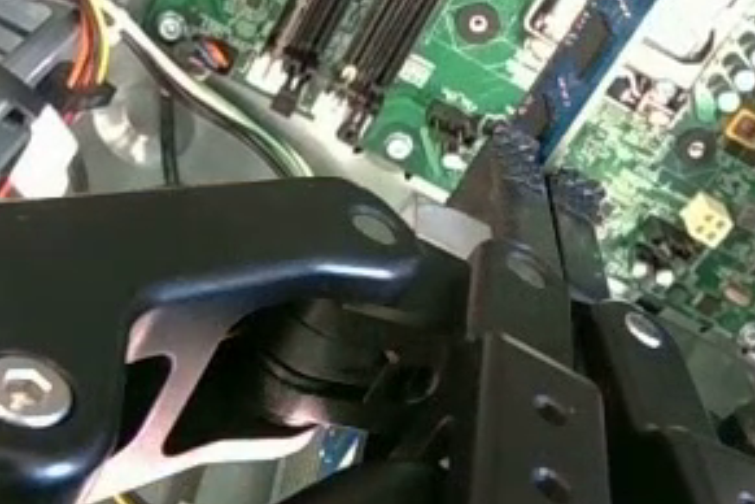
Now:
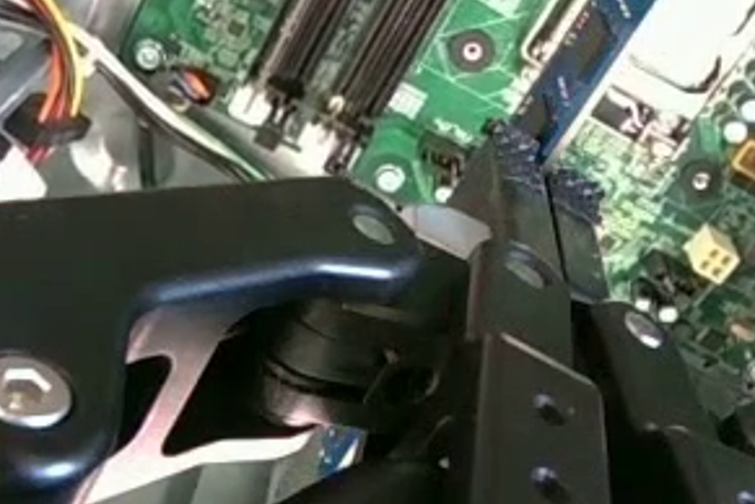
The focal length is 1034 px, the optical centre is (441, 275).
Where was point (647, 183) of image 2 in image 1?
[645, 151]
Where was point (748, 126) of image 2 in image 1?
[741, 95]
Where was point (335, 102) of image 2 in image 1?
[348, 72]
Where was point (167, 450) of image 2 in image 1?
on the gripper
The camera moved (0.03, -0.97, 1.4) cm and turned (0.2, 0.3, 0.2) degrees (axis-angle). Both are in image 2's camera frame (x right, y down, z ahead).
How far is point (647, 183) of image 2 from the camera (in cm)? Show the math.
Same point in image 1: (645, 151)
Lens distortion: small
With the camera's turn undone = (645, 151) rotated by (-0.2, -0.3, -0.2) degrees = (639, 154)
Disparity in y = 154 - 183 = -29 px
Pixels from centre = 154 - 275 = -121 px
Depth = (focal length * move down - pixels from centre * move ahead) / disparity = (1034 * (-0.97) - (-121) * 1.4) / (-29) = (-1002.98 - (-169.4)) / (-29) = -833.58 / (-29) = 28.7 cm
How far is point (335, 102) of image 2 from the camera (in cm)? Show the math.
Same point in image 1: (348, 72)
Lens distortion: small
With the camera's turn undone = (348, 72) rotated by (-0.2, -0.3, -0.2) degrees = (342, 76)
Disparity in y = 76 - 102 = -26 px
Pixels from centre = 76 - 275 = -199 px
Depth = (focal length * move down - pixels from centre * move ahead) / disparity = (1034 * (-0.97) - (-199) * 1.4) / (-26) = (-1002.98 - (-278.6)) / (-26) = -724.38 / (-26) = 27.9 cm
